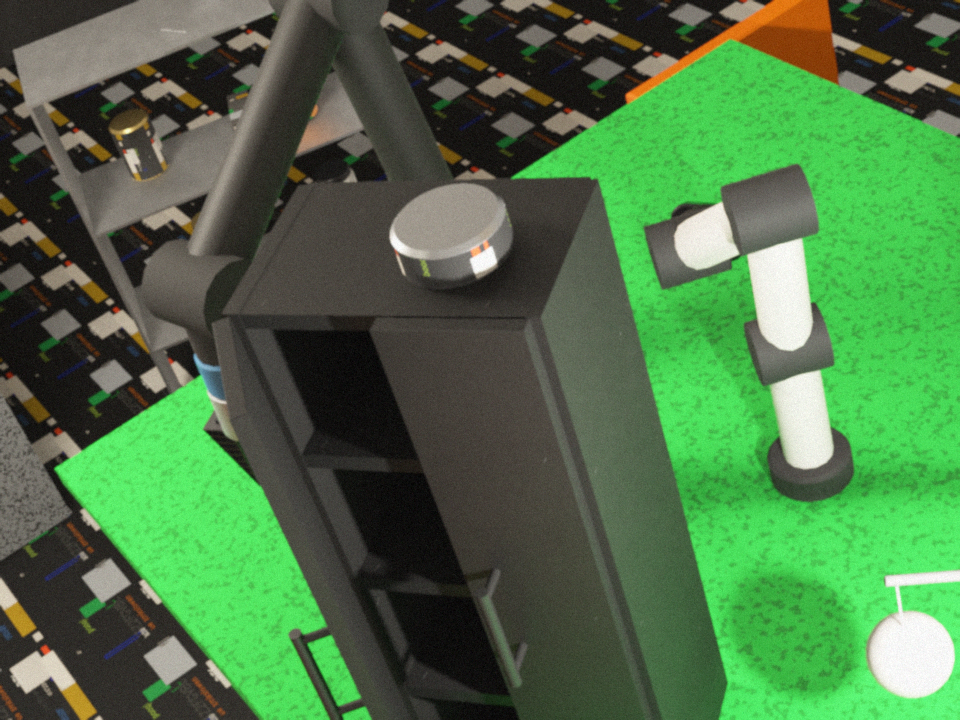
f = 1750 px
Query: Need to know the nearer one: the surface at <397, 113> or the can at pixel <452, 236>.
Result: the can at pixel <452, 236>
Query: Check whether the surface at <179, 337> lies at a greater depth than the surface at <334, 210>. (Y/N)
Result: Y
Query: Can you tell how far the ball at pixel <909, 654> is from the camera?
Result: 1.32 m
